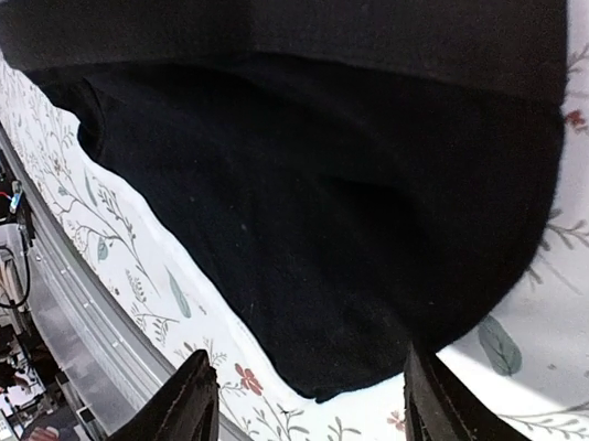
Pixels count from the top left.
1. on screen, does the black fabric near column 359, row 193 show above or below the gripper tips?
above
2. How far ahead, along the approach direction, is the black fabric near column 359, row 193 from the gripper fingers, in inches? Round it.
approximately 1 inch
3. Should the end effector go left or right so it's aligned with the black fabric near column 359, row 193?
right
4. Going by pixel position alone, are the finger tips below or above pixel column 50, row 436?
above
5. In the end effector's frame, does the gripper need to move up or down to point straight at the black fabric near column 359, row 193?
up
